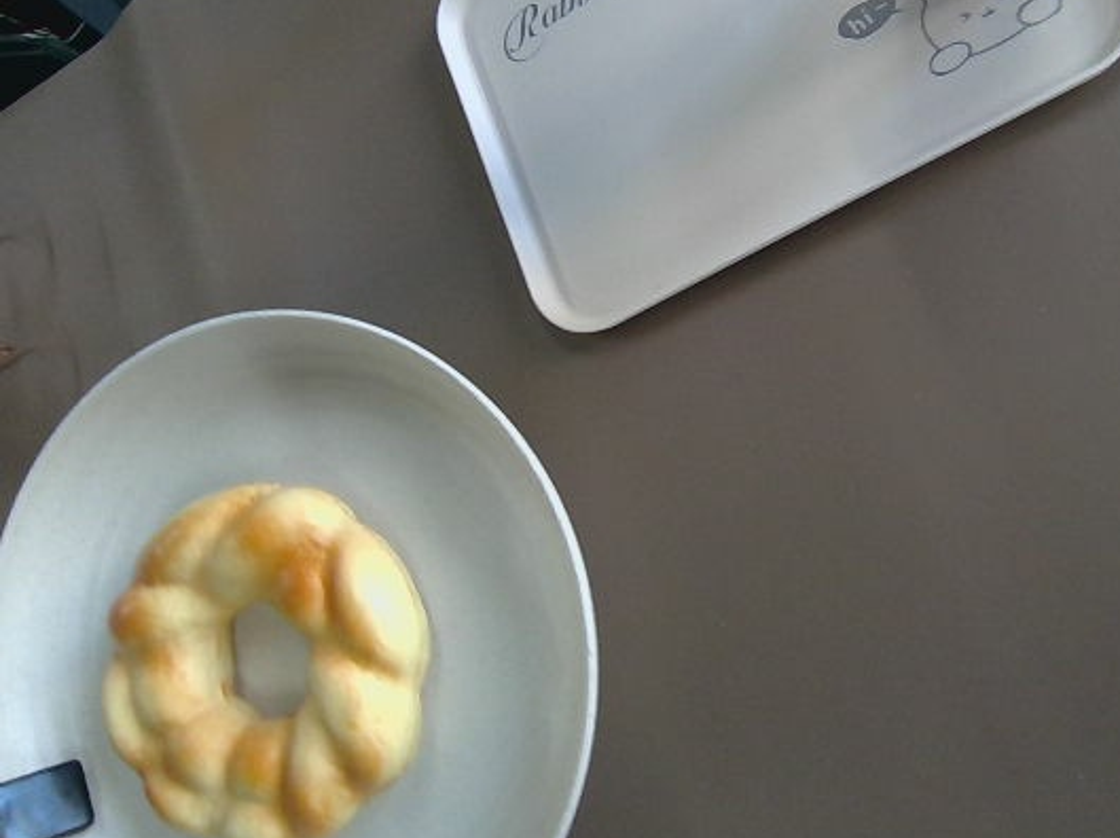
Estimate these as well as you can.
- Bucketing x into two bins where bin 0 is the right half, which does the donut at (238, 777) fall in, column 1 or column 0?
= column 1
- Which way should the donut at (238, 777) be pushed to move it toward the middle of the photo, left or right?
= right
